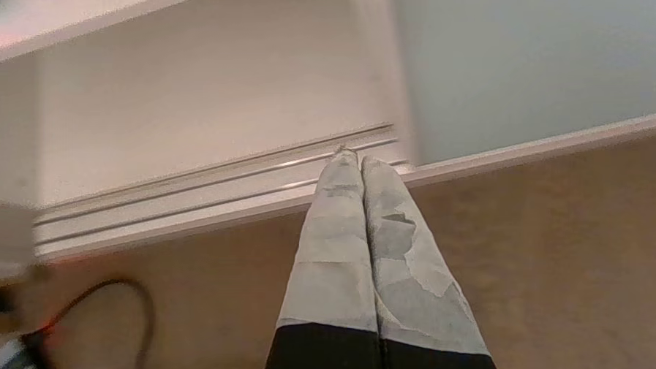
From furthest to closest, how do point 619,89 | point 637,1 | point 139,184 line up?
point 139,184, point 619,89, point 637,1

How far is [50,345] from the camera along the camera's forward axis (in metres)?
0.987

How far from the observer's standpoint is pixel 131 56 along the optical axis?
1008 mm

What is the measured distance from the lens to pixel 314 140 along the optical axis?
88.4 centimetres

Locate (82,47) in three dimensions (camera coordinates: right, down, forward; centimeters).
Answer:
(-54.7, -30.5, 103.3)

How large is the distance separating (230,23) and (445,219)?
587mm

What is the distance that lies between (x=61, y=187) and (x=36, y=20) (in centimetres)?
63.1

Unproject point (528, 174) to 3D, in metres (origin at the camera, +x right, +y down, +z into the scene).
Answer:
(0.368, -0.019, 0.875)

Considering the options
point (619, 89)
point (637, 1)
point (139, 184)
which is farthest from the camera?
point (139, 184)

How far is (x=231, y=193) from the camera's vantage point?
35.52 inches

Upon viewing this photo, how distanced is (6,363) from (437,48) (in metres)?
1.045

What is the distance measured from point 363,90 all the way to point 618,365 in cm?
63.8

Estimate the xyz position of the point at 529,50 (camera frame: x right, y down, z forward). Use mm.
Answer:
(204, -136, 484)

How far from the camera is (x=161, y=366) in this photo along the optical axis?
92.5 cm

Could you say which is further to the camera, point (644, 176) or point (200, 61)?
point (200, 61)

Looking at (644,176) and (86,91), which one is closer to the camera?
(644,176)

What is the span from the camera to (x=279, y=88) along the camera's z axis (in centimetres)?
92.0

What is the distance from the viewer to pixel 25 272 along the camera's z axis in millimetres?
981

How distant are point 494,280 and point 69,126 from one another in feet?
3.015

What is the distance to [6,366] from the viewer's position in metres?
0.942

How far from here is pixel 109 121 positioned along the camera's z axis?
985 mm

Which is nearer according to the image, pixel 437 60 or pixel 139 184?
pixel 437 60

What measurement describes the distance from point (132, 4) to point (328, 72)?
52.0 centimetres
